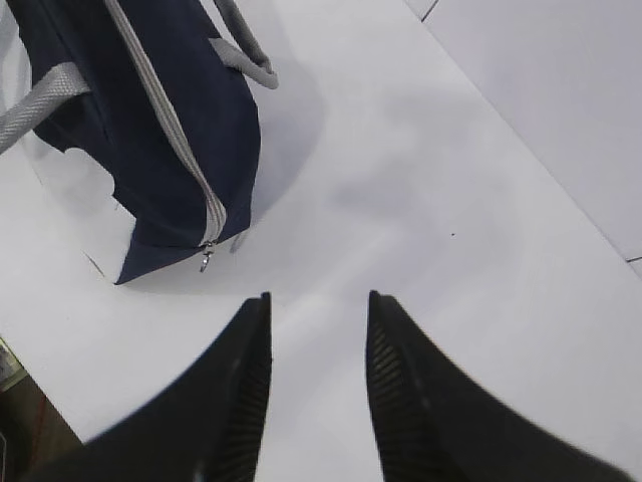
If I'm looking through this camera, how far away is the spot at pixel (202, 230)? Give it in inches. Approx. 13.1 in.
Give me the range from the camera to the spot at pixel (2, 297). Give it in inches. Approx. 15.9 in.
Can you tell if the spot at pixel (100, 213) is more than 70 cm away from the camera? No.
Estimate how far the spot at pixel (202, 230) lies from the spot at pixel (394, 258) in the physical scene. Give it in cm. Approx. 26.2 cm.
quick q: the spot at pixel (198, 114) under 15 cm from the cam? No.
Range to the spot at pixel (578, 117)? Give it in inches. Approx. 22.8 in.
